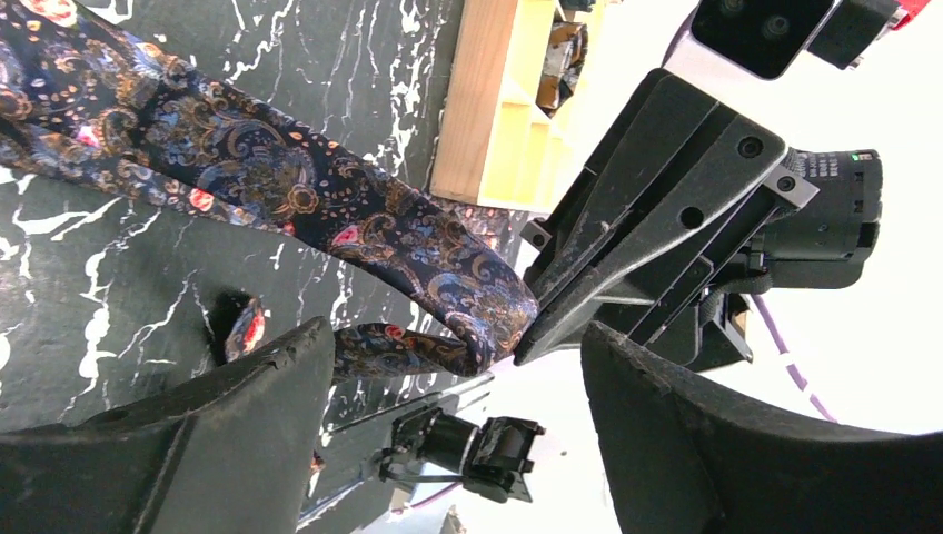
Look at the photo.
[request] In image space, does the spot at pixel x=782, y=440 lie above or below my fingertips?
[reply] below
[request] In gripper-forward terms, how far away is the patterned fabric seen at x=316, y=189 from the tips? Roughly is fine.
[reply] 3 cm
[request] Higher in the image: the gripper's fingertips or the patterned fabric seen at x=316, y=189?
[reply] the patterned fabric seen at x=316, y=189
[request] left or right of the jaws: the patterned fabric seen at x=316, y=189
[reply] left
